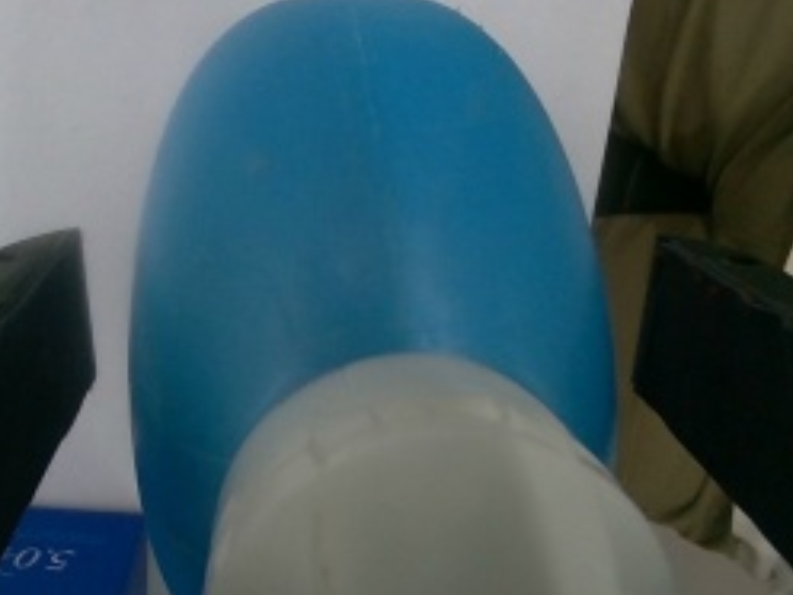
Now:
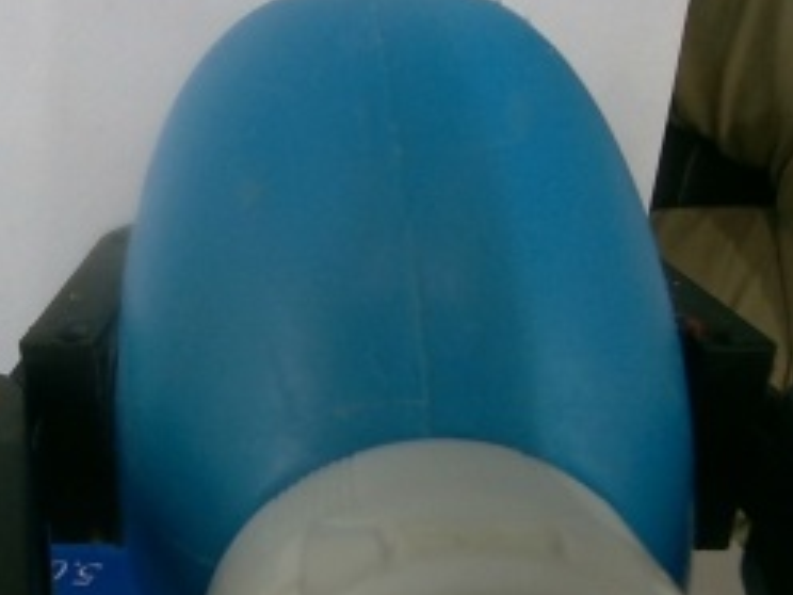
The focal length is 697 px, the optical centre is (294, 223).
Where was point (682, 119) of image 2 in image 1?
[626, 131]
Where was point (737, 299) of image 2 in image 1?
hidden
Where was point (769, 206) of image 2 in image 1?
[705, 213]
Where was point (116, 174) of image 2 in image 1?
[92, 172]
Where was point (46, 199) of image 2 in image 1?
[22, 196]
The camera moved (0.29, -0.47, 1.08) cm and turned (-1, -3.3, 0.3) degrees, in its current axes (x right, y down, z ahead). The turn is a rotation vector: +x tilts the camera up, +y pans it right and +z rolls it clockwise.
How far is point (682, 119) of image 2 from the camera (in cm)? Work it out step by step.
Match in image 1: (626, 131)
Lens distortion: small
Without the rotation = (626, 131) rotated by (1, 3.3, -0.3) degrees = (677, 114)
Disparity in x = 677 - 682 = -5 px, too small to triangulate
Depth ≈ 38.4 cm
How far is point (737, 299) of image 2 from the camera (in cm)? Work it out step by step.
Match in image 1: hidden, so can't triangulate
Depth ≈ 33.8 cm
